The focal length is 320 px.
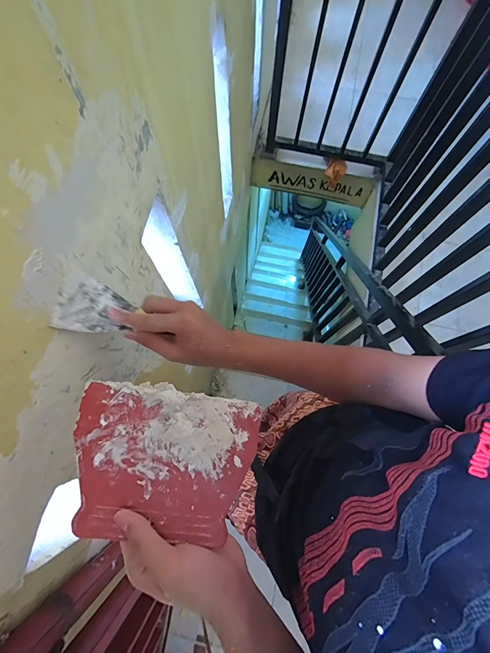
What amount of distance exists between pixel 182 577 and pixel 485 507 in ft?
0.753

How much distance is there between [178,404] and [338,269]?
5.200 feet

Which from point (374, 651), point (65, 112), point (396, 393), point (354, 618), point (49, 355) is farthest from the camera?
point (396, 393)

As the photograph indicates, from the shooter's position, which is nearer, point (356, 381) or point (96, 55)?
point (96, 55)

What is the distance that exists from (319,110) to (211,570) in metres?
1.858

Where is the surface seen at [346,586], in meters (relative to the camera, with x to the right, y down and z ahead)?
(0.082, 0.211, 0.259)

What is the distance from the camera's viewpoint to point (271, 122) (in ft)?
4.582

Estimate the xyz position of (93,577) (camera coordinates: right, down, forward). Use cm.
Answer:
(-24.3, 40.3, 51.1)

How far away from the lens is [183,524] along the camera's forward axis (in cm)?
28.8

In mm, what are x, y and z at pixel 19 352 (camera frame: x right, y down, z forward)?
(-206, 24, 290)

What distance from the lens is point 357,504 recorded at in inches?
11.75

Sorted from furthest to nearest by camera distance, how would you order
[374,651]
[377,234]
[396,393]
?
[377,234], [396,393], [374,651]

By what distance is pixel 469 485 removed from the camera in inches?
8.46

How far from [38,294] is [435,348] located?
743mm

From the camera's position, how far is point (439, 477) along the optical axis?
0.237 meters

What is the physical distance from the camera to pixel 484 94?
0.807 meters

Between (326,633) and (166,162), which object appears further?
(166,162)

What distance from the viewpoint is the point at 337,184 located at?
5.094 feet

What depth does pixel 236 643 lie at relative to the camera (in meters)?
0.267

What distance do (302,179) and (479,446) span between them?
5.172 feet

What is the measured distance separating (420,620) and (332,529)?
0.394 feet

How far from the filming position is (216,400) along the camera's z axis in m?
0.320

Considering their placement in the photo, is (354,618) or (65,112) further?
(65,112)
